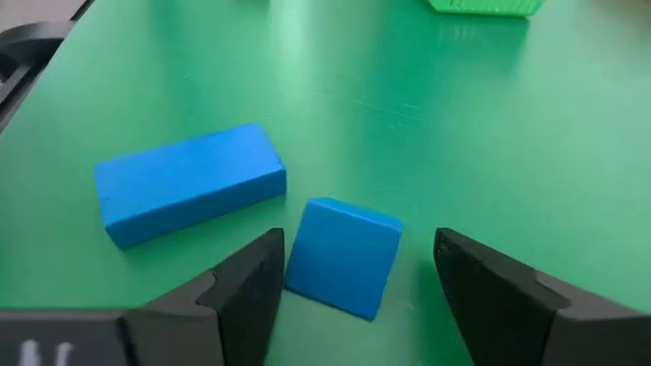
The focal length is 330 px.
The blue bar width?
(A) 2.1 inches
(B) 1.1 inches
B
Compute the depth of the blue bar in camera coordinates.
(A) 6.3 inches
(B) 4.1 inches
B
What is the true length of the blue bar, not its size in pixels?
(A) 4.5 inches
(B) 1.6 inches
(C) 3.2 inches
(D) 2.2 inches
D
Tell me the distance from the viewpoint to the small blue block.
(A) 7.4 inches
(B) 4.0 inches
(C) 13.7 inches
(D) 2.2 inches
B
